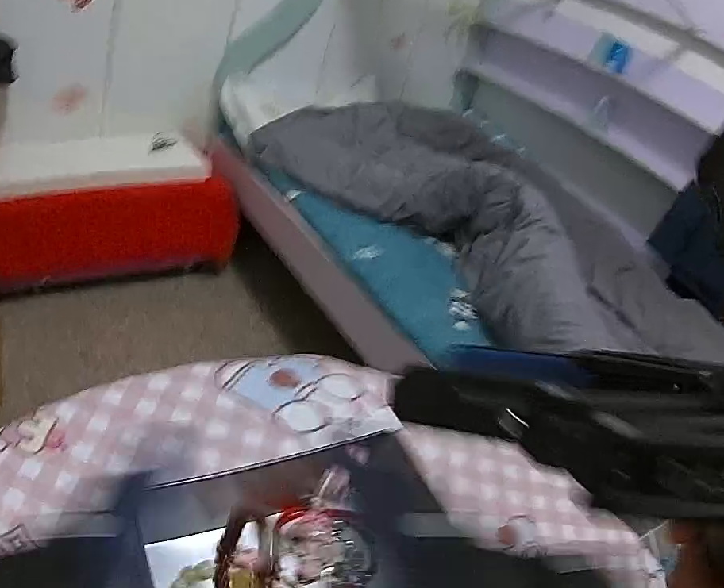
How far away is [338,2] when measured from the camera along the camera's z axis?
1568 millimetres

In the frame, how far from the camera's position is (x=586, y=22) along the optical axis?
5.314 feet

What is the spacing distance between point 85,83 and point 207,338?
887 mm

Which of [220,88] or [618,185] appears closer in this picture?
[220,88]

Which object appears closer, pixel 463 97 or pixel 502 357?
pixel 502 357

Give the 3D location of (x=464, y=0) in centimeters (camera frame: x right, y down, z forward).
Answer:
(51.1, -127.4, 185.8)

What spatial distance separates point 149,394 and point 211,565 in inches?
4.96

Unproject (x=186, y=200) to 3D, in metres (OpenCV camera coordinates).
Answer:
(-0.494, -0.273, 1.321)

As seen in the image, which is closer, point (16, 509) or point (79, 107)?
point (16, 509)

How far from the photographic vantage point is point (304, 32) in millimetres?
1571

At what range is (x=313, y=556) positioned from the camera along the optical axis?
24.7 centimetres

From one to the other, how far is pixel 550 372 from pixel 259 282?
150.8 cm

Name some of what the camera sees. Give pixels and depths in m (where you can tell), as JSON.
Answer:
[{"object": "red bench", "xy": [105, 218], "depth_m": 1.193}, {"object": "grey metal box", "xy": [360, 463], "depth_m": 0.263}, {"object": "dark red bead bracelet", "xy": [243, 567]}, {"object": "bunk bed", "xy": [455, 250], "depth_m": 1.286}, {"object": "round pink checked table", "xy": [65, 455], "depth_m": 0.238}]

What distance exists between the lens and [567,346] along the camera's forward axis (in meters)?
0.791

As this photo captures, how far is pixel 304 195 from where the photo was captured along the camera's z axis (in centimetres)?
128.8

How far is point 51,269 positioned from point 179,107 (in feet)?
2.280

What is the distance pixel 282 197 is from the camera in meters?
1.287

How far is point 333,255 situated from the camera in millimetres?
1129
